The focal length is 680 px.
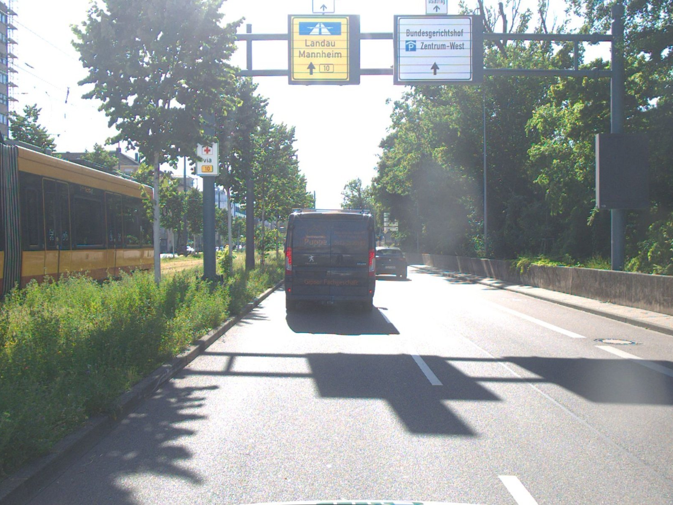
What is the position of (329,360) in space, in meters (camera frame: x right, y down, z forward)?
(-0.09, 1.35, 8.93)

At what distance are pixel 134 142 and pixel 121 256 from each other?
26.5 feet

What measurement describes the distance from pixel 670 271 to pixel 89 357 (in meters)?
12.8

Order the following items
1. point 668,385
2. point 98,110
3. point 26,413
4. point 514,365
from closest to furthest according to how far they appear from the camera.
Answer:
point 26,413 → point 668,385 → point 514,365 → point 98,110

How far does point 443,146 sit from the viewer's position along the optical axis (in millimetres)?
42343

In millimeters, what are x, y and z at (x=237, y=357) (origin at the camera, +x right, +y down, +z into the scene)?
(-1319, 1330, 9030)

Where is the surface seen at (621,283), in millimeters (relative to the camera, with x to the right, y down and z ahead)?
(7121, 742, 16986)

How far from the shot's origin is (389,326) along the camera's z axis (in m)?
12.5

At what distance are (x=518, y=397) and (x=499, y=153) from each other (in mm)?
30272

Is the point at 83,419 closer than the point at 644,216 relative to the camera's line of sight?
Yes

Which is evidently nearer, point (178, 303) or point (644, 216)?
point (178, 303)

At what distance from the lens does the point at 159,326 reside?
843 centimetres

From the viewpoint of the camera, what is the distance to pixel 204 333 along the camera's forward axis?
33.7 ft

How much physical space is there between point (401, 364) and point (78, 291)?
7.66 metres

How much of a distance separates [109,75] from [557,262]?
1516 centimetres

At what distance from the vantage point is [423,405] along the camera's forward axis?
258 inches

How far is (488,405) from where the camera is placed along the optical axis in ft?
21.4

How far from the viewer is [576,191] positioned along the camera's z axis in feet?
84.5

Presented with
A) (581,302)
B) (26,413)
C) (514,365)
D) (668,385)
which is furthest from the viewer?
(581,302)

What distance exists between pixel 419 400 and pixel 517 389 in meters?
1.34

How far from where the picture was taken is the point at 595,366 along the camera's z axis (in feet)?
29.0

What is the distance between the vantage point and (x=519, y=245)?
105ft

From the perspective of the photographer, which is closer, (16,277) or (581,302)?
(16,277)
